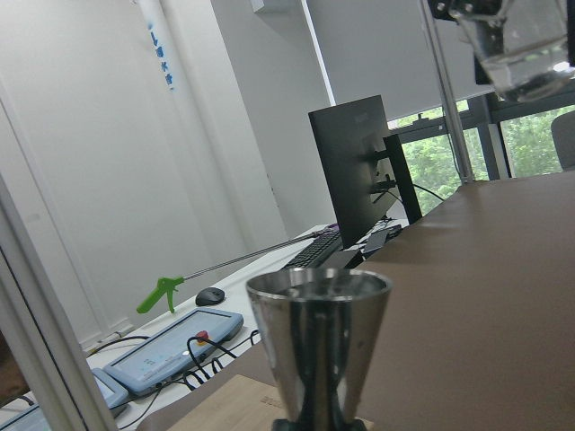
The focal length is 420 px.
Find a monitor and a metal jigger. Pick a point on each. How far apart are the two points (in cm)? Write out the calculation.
Monitor: pixel (364, 165), depth ≈ 108.4 cm
Metal jigger: pixel (318, 316), depth ≈ 11.3 cm
Difference across the image ≈ 25.0 cm
Depth difference = 108.4 - 11.3 = 97.1 cm
Straight-line distance = √(difference across the image² + depth difference²) = √(25.0² + 97.1²) = 100.3 cm
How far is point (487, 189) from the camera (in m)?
1.19
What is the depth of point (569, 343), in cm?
47.3
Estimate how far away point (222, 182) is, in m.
2.71
